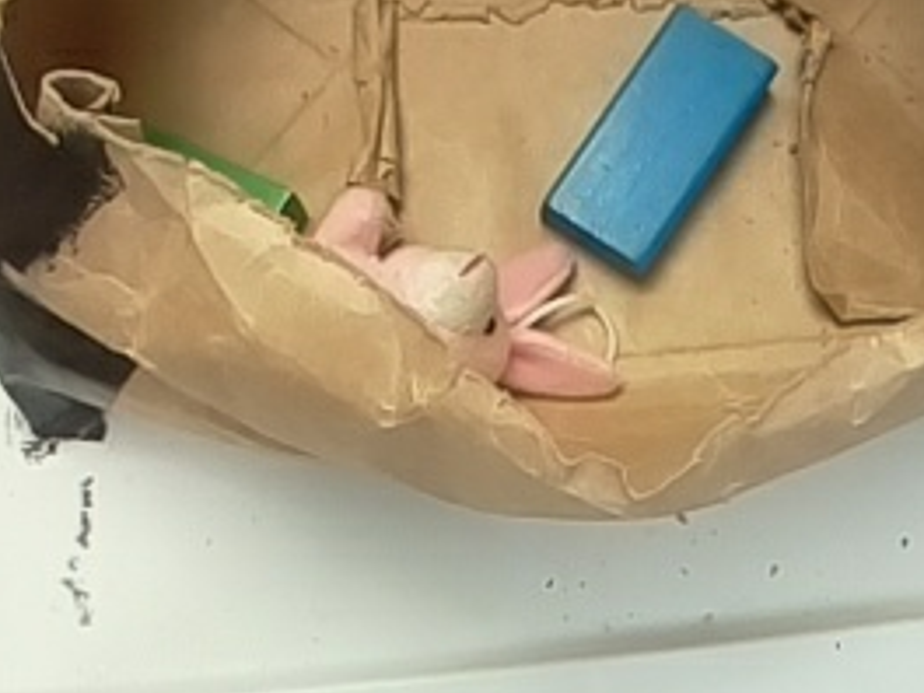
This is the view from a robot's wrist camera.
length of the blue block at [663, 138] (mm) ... 65
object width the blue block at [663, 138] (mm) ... 30
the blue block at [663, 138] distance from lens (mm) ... 275
